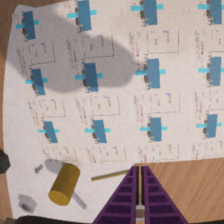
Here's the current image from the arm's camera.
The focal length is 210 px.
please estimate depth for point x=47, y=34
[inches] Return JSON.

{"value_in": 8.6}

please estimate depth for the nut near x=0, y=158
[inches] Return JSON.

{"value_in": 11.7}

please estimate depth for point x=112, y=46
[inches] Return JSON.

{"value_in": 8.4}

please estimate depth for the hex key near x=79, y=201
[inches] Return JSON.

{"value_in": 12.5}

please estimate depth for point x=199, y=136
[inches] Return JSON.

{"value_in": 9.5}

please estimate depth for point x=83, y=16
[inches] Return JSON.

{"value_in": 8.0}

